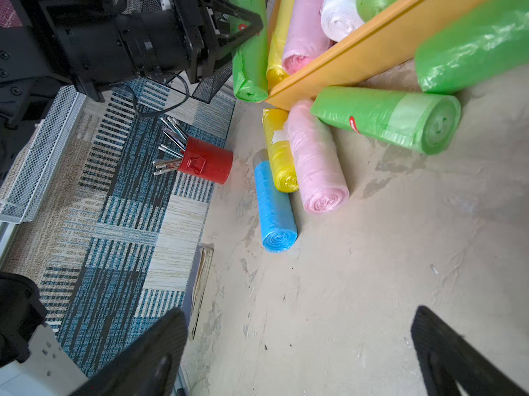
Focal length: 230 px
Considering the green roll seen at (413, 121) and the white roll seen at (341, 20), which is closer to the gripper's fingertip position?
the green roll

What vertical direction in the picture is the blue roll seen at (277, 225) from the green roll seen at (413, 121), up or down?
down

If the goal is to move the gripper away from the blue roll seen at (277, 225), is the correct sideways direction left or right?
right

